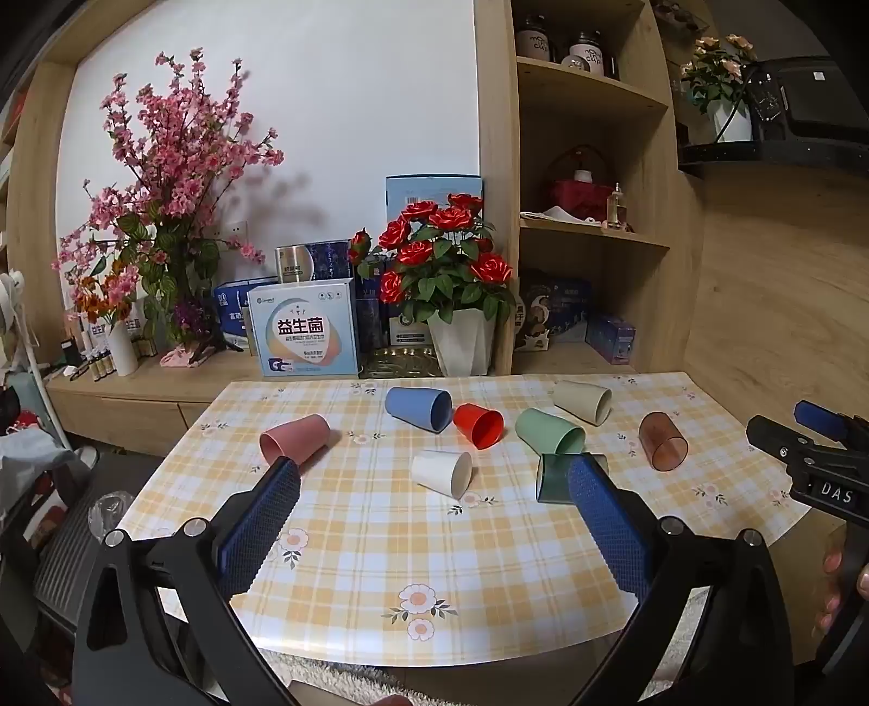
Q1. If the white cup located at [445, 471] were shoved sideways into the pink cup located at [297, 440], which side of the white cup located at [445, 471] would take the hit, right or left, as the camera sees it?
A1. left

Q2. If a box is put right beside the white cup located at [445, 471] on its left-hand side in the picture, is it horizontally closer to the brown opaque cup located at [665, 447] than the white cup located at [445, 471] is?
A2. no

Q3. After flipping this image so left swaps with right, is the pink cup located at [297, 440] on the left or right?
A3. right

